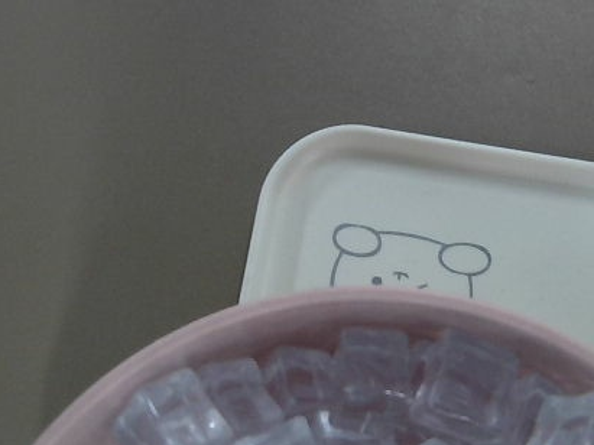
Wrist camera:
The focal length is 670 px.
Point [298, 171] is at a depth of 25.5 centimetres.
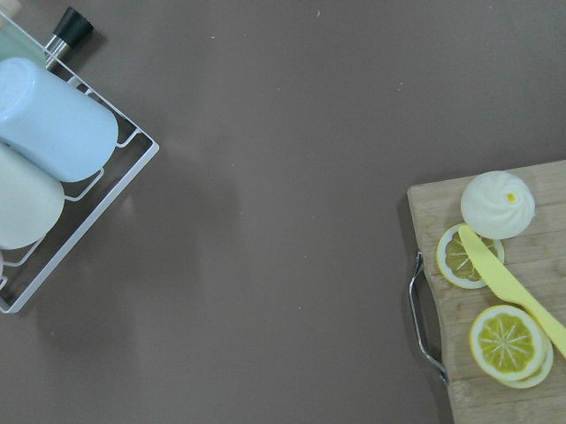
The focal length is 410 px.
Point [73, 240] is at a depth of 42.6 centimetres.
